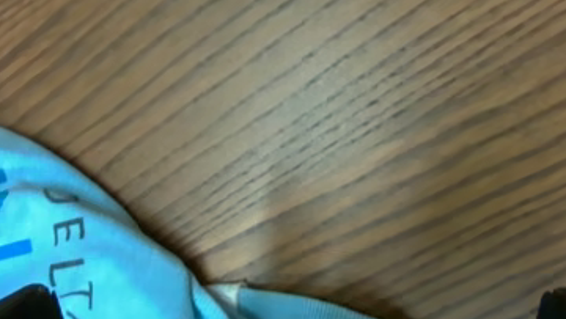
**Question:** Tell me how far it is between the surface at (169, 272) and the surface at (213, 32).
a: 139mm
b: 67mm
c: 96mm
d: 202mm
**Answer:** c

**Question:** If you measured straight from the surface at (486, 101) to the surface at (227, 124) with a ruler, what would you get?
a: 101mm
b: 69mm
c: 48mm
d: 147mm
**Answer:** a

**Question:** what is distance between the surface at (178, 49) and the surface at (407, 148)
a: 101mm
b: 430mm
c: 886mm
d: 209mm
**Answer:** a

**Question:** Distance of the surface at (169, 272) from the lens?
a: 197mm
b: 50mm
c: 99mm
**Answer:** a

